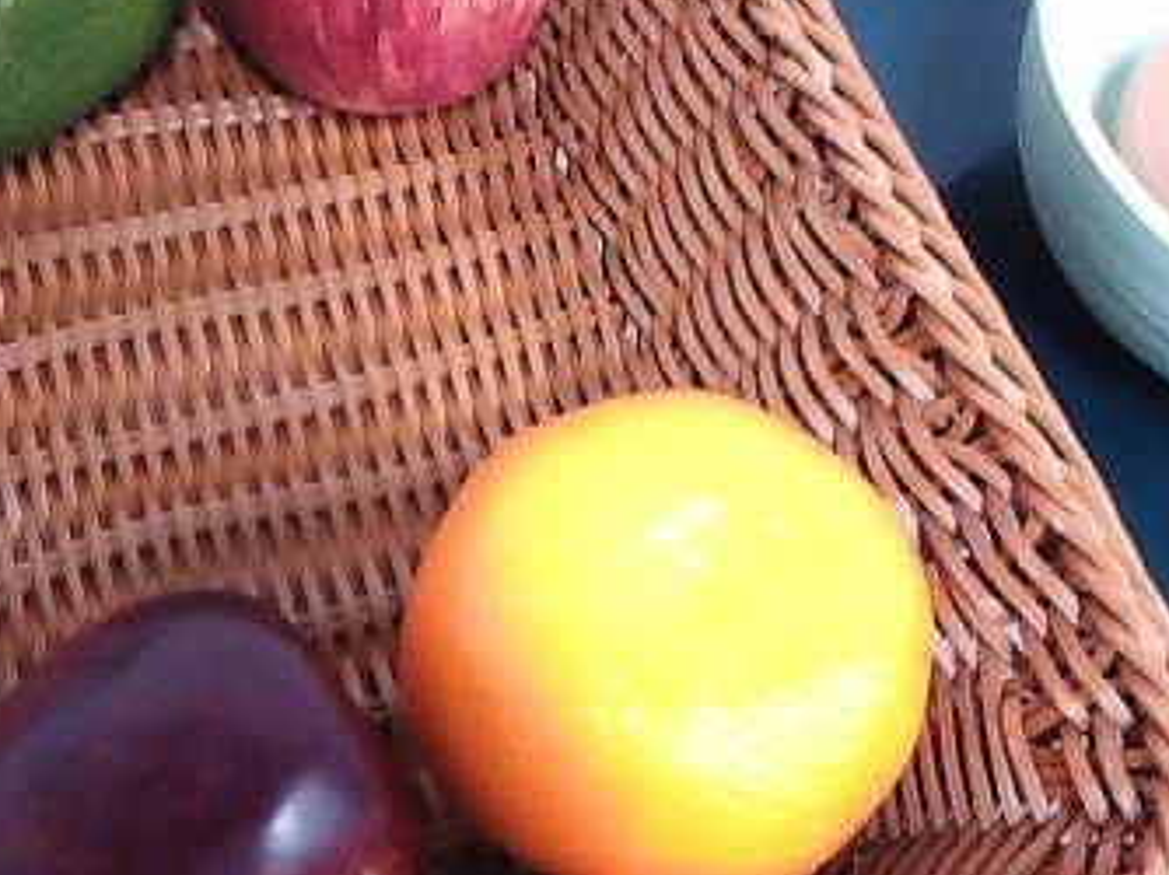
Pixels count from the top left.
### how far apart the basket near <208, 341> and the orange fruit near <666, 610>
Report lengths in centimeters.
12.6

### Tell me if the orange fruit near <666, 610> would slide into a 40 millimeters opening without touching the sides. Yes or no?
no

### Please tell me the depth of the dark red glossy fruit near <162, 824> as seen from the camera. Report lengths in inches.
7.8

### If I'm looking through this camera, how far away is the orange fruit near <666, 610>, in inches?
8.3

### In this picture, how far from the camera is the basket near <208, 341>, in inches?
11.8

